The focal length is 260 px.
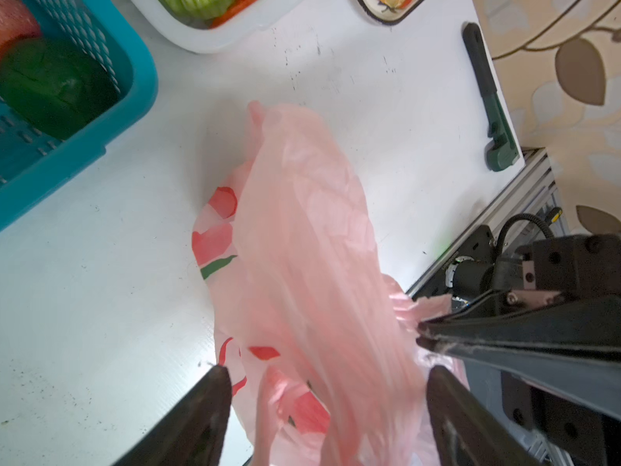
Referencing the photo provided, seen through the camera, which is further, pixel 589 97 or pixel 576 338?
pixel 589 97

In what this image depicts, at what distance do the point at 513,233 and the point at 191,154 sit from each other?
1.792ft

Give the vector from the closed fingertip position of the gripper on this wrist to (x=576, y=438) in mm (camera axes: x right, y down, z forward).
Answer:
(124, 43, 23)

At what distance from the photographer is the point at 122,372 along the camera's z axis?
0.939ft

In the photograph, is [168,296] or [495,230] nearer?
[168,296]

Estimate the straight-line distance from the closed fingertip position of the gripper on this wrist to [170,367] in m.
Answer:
0.276

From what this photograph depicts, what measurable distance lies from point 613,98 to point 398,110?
1.139 ft

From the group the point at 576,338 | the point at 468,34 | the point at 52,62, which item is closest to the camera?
the point at 576,338

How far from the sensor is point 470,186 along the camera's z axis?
16.67 inches

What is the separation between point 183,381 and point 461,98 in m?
0.536

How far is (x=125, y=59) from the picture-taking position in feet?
0.601

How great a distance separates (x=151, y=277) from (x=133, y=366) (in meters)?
0.091

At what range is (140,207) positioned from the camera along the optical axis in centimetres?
27.8

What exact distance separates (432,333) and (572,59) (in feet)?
1.791

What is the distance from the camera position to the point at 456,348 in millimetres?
107

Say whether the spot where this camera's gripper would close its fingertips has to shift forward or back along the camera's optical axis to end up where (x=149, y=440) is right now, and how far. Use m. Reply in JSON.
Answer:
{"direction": "back", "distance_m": 0.029}

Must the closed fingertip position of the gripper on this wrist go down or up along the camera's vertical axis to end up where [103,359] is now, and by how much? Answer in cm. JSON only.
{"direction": "down", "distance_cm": 6.9}

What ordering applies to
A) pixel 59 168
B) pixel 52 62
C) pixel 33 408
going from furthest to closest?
pixel 33 408 > pixel 52 62 > pixel 59 168

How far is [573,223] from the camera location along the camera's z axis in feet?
1.705

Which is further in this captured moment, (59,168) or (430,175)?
(430,175)

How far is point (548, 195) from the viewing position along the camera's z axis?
495 millimetres

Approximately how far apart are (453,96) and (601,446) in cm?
42.1

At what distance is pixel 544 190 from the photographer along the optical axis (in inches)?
19.26

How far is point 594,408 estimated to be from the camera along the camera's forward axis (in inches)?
3.68

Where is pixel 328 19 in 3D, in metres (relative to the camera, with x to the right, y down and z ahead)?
(0.024, -0.248, 0.321)

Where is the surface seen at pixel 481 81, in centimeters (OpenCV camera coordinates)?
(28.2, -23.3, 40.5)

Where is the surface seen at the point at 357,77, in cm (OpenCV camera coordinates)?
(6.4, -19.3, 34.0)
